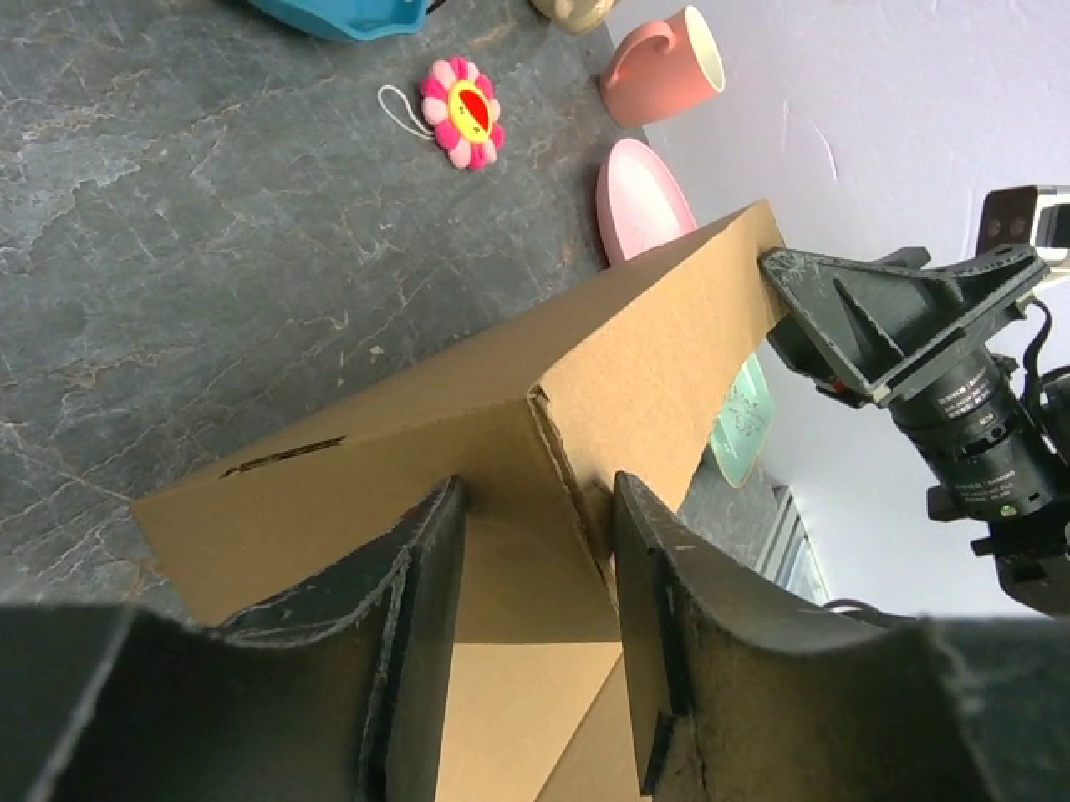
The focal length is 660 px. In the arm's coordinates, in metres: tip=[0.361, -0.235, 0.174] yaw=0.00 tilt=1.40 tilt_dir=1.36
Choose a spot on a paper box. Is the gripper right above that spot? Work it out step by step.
Paper box: at (607, 380)
Spot straight below the gripper: (537, 484)
Error right in the image ≈ 0.010 m
Error up in the image ≈ 0.026 m
Image right, in the arm's axes = (cos(yaw), sin(yaw)) = (cos(0.00), sin(0.00)) = (1.000, 0.000)
Image up, in the arm's axes = (-sin(yaw), cos(yaw)) = (0.000, 1.000)
Move = error right × image right + error up × image up = 0.010 × (1.000, 0.000) + 0.026 × (0.000, 1.000) = (0.010, 0.026) m
Target = tip + move = (0.361, -0.235) + (0.010, 0.026) = (0.371, -0.209) m
Distance to move = √(0.010² + 0.026²) = 0.028 m
Lined up (within 0.02 m)? 0.028 ≥ 0.02, so no
